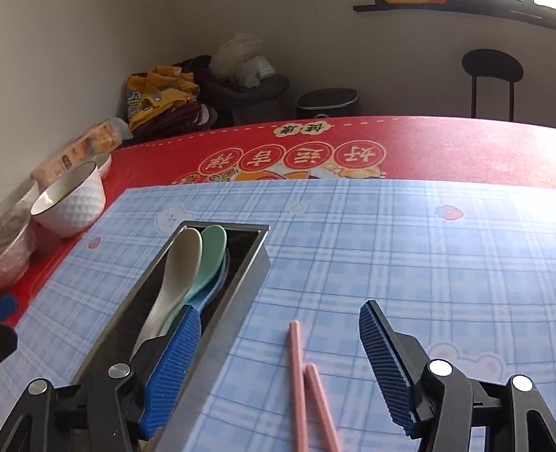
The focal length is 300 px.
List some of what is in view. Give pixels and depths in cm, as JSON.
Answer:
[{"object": "steel utensil tray", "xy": [255, 276], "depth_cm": 23.9}]

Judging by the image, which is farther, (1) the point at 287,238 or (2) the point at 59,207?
(2) the point at 59,207

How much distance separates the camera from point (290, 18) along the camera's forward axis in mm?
980

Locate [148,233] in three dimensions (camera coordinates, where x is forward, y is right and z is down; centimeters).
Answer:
(36.2, -16.6, 0.9)

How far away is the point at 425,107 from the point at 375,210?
1.002 m

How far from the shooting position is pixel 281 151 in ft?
1.459

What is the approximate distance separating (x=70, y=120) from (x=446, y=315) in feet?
3.303

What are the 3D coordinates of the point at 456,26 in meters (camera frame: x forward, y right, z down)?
(0.783, 0.662, -0.750)

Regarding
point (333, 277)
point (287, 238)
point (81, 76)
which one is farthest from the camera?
point (81, 76)

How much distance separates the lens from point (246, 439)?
15.5 centimetres

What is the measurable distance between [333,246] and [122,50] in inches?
42.68

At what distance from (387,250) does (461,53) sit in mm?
1081

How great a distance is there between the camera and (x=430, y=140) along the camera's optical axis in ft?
1.249

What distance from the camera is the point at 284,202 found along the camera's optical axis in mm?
341

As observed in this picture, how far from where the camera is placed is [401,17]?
84.6 cm

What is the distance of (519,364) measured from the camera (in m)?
0.137

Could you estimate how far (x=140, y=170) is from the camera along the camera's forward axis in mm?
546

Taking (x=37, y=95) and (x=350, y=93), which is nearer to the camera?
(x=37, y=95)
